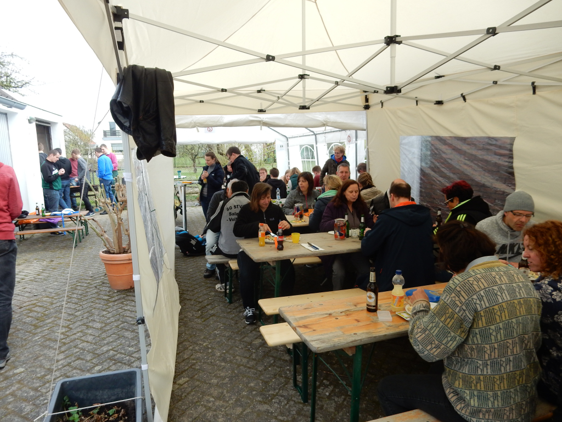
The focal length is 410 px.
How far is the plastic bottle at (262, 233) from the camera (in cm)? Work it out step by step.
Opposite edges: (262, 222), (262, 246)
Real size ≈ 21.7 cm
Size in the image = 246 - 222 = 24 px
Depth = focal length · real size / size in the image = 410 · 21.7 / 24 = 370.7 cm
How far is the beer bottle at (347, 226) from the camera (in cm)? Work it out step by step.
Opposite edges: (346, 212), (348, 237)
Real size ≈ 25.5 cm
Size in the image = √((348 - 346)² + (237 - 212)²) = 25 px
Depth = focal length · real size / size in the image = 410 · 25.5 / 25 = 418.2 cm
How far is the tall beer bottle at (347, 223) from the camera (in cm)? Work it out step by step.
Opposite edges: (346, 212), (348, 237)
Real size ≈ 25.5 cm
Size in the image = √((348 - 346)² + (237 - 212)²) = 25 px
Depth = focal length · real size / size in the image = 410 · 25.5 / 25 = 418.2 cm
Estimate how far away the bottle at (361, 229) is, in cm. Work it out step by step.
Opposite edges: (363, 215), (360, 240)
Real size ≈ 25.1 cm
Size in the image = √((363 - 360)² + (240 - 215)²) = 25 px
Depth = focal length · real size / size in the image = 410 · 25.1 / 25 = 411.6 cm
